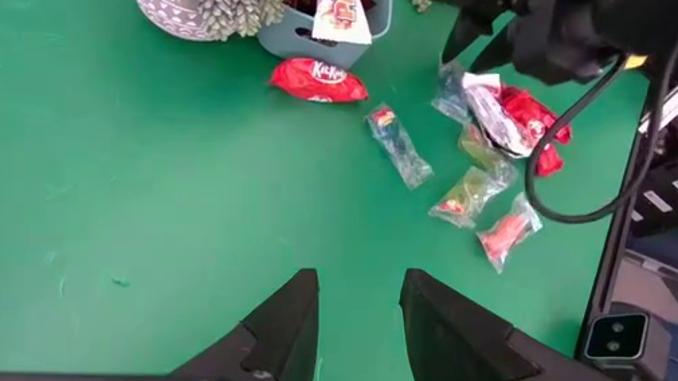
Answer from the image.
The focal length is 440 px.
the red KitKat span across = 3.0 cm
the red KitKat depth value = 33.5 cm
